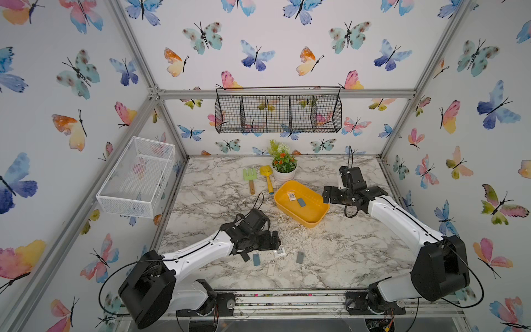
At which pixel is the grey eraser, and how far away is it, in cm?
(299, 259), 86.1 cm
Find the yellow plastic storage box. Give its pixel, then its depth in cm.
(316, 207), 100.2 cm
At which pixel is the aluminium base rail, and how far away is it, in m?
(252, 305), 0.766 m
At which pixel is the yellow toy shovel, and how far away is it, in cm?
(267, 170), 113.5 cm
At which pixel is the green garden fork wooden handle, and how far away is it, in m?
(250, 175), 1.146 m
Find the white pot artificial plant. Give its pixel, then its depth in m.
(284, 170), 1.014 m
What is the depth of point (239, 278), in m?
0.817
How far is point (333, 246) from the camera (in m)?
0.899
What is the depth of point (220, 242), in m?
0.553
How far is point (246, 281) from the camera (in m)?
0.810
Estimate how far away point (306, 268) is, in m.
0.841
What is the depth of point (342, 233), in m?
0.934
